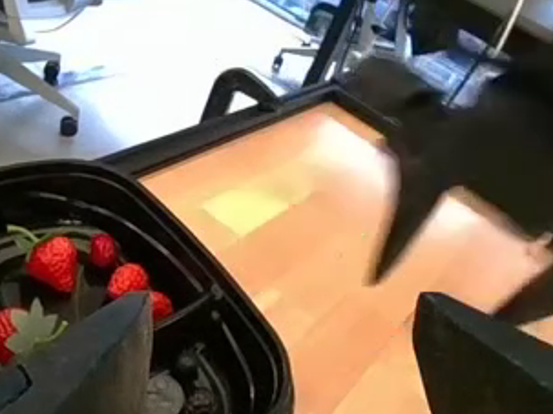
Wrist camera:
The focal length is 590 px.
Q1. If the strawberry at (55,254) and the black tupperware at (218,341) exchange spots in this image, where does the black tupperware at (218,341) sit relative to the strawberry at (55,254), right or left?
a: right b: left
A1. b

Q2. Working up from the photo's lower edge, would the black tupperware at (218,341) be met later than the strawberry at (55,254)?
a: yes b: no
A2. b

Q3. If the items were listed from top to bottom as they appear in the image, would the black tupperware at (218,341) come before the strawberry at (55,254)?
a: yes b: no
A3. b

